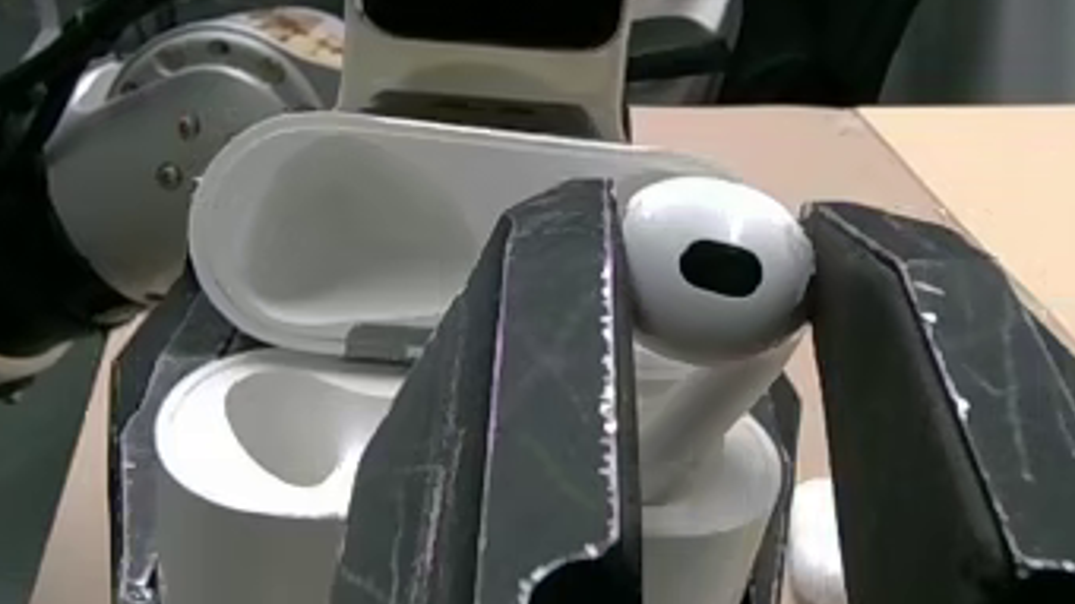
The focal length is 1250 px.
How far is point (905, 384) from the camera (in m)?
0.073
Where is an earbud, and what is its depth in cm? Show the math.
Pixel: (716, 251)
Opposite edges: (717, 181), (717, 362)
Size in the image = 362 − 181 = 181 px
Real size ≈ 1.4 cm
Distance from the camera = focal length × real size / size in the image = 1250 × 1.4 / 181 = 9.7 cm
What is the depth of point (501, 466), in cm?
6.3
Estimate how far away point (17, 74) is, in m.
0.253
